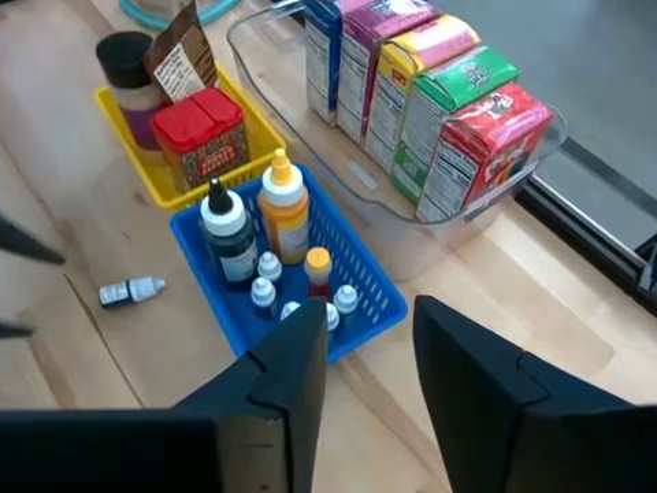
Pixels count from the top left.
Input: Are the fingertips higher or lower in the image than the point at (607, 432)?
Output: higher
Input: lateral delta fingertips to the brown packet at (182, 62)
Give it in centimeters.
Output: 14 centimeters left
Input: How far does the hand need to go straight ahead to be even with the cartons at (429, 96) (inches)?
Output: 9 inches
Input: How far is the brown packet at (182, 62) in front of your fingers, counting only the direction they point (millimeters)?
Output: 292 millimeters
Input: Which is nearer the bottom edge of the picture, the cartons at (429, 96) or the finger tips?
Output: the finger tips
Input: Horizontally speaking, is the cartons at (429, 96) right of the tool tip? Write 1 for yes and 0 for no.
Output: 1
